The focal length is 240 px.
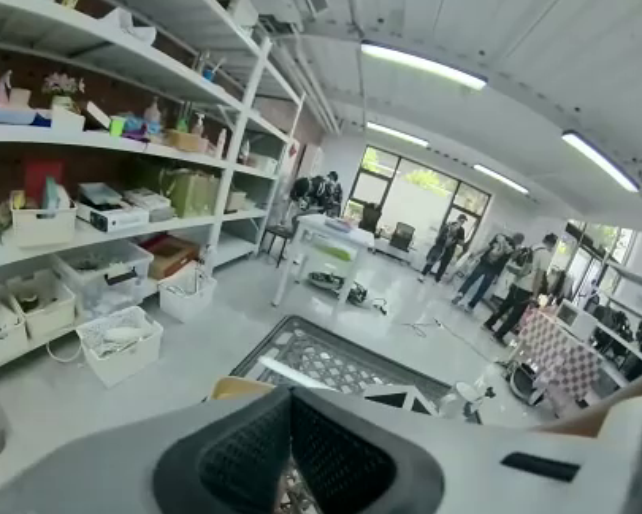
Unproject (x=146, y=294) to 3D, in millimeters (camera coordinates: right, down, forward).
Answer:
(-1054, 220, 1218)

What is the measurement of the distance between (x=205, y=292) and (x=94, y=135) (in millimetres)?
1144

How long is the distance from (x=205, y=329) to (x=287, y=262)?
82.5cm

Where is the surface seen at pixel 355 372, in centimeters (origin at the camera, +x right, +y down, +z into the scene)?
(9.7, 29.9, 59.1)

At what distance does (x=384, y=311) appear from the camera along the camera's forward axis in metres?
2.748

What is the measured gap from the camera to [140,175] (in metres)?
1.331

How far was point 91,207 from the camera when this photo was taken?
2.758ft

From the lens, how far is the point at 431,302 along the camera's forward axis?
3737mm

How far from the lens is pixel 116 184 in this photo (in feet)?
4.345

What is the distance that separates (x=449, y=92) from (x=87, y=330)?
13.617 ft

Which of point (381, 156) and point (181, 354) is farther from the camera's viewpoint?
point (381, 156)

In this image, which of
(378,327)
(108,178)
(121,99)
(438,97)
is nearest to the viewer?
(121,99)

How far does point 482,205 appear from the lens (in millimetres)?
4970

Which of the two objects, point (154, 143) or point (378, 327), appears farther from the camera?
point (378, 327)

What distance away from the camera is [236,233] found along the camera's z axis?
2.863 m

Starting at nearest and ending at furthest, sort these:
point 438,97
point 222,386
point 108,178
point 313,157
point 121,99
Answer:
point 222,386 → point 121,99 → point 108,178 → point 438,97 → point 313,157

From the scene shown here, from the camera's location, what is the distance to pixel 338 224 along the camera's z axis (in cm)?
207.8

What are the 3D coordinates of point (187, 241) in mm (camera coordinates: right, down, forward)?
(-1138, -141, 1868)

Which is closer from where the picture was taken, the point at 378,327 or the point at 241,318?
the point at 241,318

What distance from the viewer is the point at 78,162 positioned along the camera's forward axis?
0.991 m

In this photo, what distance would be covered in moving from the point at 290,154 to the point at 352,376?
2.743m

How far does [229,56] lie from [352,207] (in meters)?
4.344

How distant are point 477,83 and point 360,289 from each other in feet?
7.983
